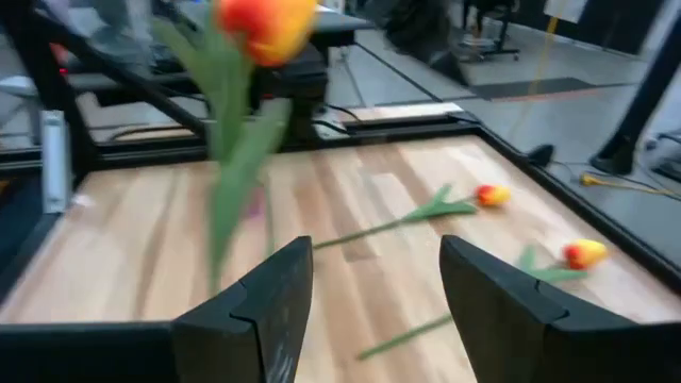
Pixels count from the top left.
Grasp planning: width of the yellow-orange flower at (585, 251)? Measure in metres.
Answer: It's about 0.033 m across.
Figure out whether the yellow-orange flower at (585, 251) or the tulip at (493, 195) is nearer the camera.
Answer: It's the yellow-orange flower.
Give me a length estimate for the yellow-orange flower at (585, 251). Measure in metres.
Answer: Roughly 0.047 m.
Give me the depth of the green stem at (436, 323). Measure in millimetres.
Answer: Estimated at 354 mm.
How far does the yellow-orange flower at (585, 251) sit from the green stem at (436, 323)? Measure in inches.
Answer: Somewhere around 8.2 in.
